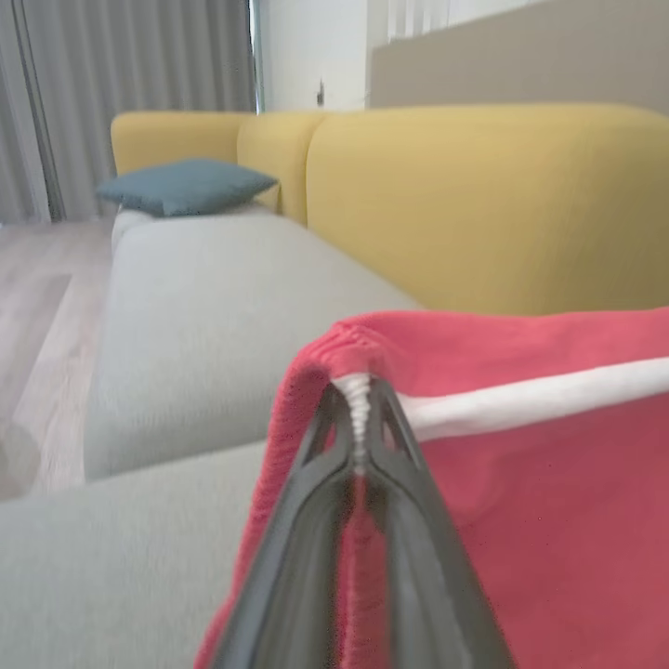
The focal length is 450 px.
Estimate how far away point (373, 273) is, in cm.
101.1
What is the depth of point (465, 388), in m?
0.130
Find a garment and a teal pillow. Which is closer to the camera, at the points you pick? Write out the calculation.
Garment: at (597, 465), depth ≈ 15.1 cm
Teal pillow: at (186, 185), depth ≈ 152.8 cm
Compare the depths: 15.1 < 152.8
Closer to the camera: garment
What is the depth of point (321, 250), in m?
1.152
